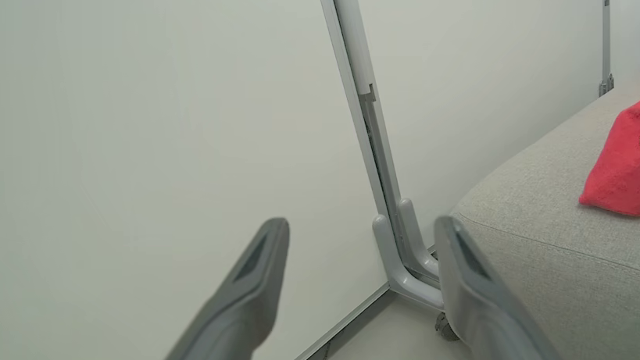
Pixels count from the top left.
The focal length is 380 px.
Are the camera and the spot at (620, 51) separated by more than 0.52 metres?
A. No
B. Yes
B
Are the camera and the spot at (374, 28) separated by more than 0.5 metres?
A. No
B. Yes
B
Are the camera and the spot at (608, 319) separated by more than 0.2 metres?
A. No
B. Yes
B
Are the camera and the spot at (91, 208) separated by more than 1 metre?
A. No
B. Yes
A
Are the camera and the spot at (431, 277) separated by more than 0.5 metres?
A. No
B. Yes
B
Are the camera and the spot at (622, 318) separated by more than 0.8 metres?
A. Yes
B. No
B
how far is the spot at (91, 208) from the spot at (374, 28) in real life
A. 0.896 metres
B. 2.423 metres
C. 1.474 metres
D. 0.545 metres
D
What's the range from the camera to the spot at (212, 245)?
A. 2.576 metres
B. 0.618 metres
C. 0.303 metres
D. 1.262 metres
B
